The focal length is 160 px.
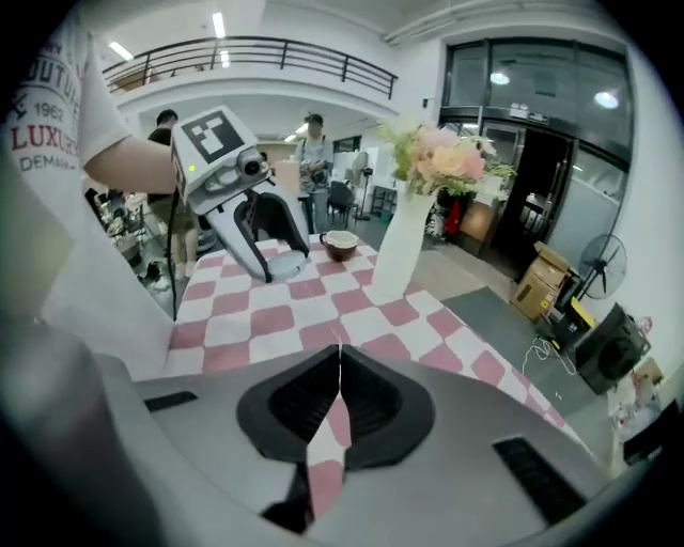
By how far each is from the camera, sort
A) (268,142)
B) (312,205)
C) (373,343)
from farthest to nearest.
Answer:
(268,142)
(312,205)
(373,343)

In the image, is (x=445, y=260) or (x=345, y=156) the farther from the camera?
(x=345, y=156)

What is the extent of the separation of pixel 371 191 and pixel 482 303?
3314 millimetres

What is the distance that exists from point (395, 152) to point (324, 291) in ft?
1.015

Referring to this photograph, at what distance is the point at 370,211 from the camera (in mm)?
3908

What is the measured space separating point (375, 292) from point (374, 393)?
32.9 centimetres

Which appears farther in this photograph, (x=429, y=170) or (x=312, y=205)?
(x=312, y=205)

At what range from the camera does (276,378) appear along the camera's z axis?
0.057 m

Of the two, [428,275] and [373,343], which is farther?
[428,275]

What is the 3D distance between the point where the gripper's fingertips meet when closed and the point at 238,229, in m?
0.145

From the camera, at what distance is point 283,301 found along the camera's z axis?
332 millimetres

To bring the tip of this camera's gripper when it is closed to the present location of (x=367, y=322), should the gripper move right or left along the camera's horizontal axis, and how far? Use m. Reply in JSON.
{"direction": "right", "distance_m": 0.054}

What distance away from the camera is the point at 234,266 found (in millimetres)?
416

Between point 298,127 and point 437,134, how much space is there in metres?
4.776

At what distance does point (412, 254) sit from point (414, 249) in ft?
0.040

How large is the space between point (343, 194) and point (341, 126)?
2.821 meters

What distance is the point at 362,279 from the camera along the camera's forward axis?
1.391 ft

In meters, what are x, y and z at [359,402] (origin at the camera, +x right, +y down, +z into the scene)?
(0.009, 0.074, 0.074)

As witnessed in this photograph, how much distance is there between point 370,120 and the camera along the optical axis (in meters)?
3.014

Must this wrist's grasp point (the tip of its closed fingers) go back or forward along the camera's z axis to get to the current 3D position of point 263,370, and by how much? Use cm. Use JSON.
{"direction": "back", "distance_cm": 4.4}

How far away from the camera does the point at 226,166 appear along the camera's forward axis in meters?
0.132

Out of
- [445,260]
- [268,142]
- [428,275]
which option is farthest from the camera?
[268,142]

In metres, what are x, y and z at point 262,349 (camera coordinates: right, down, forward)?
(-0.134, 0.135, 0.235)

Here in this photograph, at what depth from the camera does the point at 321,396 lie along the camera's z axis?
7.6cm

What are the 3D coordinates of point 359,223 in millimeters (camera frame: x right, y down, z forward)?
(331, -900, 3191)

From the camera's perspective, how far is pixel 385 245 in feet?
1.157

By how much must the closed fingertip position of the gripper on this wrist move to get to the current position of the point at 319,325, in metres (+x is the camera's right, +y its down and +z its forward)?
(-0.038, 0.054, 0.185)
